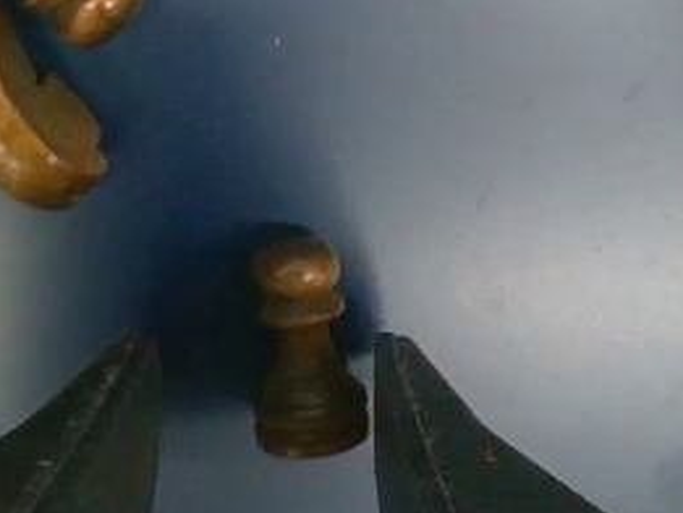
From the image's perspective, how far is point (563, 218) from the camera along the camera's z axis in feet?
0.509

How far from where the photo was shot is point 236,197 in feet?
0.483

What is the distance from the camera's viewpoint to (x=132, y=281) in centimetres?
15.0

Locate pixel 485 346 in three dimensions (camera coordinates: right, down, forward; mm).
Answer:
(20, 13, 161)

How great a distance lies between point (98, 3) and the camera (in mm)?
123

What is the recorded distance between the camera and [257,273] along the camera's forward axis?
145 mm

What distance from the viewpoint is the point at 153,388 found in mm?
132

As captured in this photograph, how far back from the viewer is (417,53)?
0.472 ft

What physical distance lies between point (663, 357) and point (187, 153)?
75 mm

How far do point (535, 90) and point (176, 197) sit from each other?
0.049 metres

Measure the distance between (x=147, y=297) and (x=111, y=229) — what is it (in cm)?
1.1

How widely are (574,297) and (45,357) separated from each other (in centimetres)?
7.3

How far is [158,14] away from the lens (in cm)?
13.7

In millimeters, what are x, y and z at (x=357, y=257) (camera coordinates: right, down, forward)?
(2, 0, 153)

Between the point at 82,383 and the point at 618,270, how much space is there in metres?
0.077

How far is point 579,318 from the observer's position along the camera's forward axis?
0.529ft

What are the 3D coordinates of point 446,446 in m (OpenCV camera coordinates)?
(0.009, 0.017, 0.102)
